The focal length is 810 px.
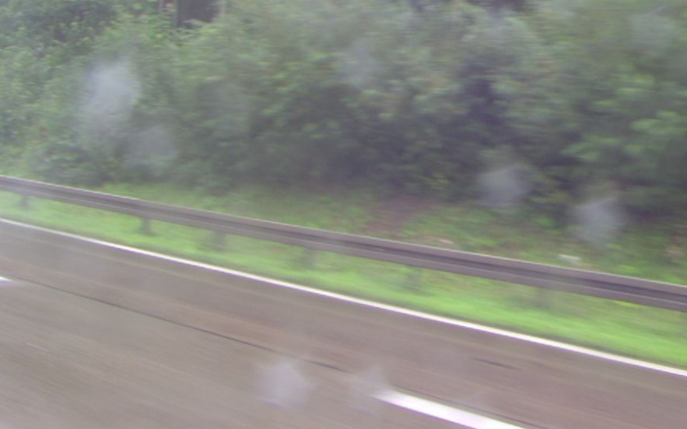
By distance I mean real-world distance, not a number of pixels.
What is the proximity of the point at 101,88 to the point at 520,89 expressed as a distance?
46.0 feet

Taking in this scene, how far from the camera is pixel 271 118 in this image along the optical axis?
53.8 feet

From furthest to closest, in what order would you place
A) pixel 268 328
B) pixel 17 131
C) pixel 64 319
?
1. pixel 17 131
2. pixel 268 328
3. pixel 64 319

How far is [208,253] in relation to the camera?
13820 millimetres

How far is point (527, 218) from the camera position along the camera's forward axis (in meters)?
15.7

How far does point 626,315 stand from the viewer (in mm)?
12153

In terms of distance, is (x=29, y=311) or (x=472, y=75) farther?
(x=472, y=75)

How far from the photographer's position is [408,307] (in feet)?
36.0

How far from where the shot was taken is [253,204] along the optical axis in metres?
19.9

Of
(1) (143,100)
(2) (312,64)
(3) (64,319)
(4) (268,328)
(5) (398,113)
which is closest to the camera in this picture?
(3) (64,319)

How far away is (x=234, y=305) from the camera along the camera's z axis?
947 centimetres

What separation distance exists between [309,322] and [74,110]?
703 inches

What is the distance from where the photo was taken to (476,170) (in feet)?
56.7

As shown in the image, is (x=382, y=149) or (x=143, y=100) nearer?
(x=382, y=149)

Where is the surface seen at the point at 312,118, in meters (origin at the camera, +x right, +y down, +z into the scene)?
(-0.62, -2.04, 18.08)

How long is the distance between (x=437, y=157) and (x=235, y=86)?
4448mm

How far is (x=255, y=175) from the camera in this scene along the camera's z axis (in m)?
21.0

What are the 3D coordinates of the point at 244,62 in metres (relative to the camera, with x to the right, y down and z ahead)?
(-1.93, -2.97, 16.79)

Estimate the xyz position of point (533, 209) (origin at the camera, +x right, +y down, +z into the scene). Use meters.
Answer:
(3.77, -0.10, 15.65)

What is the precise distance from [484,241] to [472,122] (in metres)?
2.97

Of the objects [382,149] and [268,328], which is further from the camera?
[382,149]

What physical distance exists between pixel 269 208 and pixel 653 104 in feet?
29.5

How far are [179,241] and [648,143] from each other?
8775 millimetres
